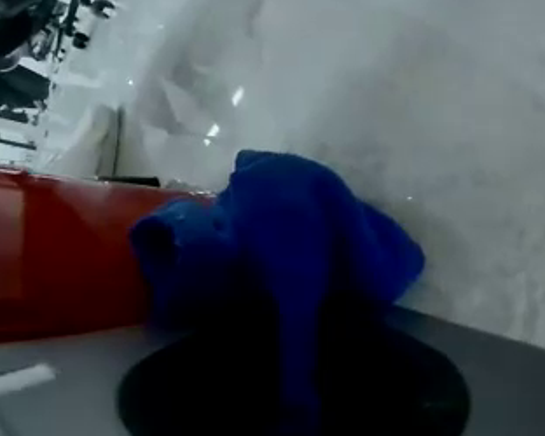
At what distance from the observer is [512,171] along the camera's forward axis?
66mm

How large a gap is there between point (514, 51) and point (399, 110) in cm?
5.0

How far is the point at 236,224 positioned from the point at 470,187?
0.087 metres

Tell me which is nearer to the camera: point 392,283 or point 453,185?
point 453,185

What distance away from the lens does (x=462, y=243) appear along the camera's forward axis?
7.9 centimetres

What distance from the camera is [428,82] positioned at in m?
0.080

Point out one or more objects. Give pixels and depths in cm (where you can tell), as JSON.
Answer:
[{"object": "blue cloth", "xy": [273, 243], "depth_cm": 10.1}, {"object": "red cylinder", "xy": [11, 250]}]

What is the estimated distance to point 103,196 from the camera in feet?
0.359

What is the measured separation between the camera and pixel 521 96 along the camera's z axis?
60 mm

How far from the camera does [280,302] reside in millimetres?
104

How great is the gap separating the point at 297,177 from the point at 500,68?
0.287ft

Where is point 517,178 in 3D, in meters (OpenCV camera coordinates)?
(0.080, -0.009, 0.065)

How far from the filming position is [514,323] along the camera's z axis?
68mm

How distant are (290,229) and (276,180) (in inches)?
0.77

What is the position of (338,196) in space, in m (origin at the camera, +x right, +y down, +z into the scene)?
(0.025, -0.008, 0.101)

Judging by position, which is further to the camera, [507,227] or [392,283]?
[392,283]

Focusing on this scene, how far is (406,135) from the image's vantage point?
0.088 metres
